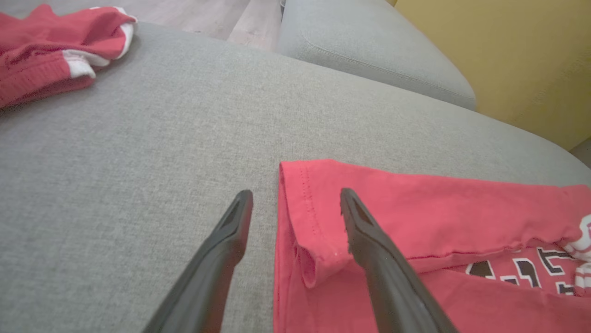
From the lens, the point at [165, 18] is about 1151mm away.
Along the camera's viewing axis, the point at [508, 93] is 591mm out.
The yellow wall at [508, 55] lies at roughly 604mm from the camera.
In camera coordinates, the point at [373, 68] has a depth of 542mm.
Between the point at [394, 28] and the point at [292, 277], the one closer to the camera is the point at [292, 277].
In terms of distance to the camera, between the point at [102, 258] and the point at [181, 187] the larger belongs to the point at [181, 187].
